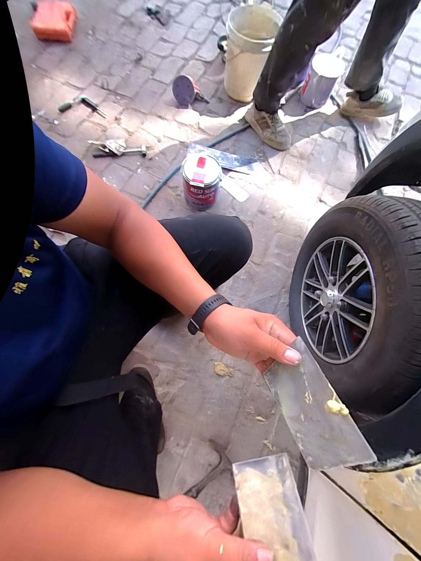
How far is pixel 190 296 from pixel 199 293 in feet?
0.049

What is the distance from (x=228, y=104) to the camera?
3.953 feet

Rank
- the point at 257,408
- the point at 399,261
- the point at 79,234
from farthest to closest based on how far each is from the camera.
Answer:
the point at 257,408 → the point at 399,261 → the point at 79,234

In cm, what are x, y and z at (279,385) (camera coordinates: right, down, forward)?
(9.0, 13.8, 28.6)

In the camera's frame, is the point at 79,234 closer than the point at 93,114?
Yes

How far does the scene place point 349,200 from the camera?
571 millimetres

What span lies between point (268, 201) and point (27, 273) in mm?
994

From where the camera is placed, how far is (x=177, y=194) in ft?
3.335

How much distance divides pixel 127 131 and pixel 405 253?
1.261 metres

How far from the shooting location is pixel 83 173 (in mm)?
306

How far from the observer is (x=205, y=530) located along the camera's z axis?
24.3 centimetres

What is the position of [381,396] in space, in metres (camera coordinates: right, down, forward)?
(0.335, 0.227, 0.427)

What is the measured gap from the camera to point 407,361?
0.380 meters

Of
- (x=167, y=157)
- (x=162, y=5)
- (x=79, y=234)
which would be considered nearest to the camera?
(x=79, y=234)

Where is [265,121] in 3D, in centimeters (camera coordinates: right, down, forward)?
(27.6, -79.4, 108.7)

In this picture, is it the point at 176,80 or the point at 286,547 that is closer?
the point at 286,547

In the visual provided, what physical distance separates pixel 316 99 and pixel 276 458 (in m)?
1.642

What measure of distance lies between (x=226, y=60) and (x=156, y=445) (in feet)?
5.410

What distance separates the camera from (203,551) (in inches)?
9.05

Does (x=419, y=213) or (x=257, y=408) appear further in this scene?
(x=257, y=408)

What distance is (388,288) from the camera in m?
0.410

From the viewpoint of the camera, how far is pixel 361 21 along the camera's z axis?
4.788ft

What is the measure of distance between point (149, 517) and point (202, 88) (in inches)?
66.26
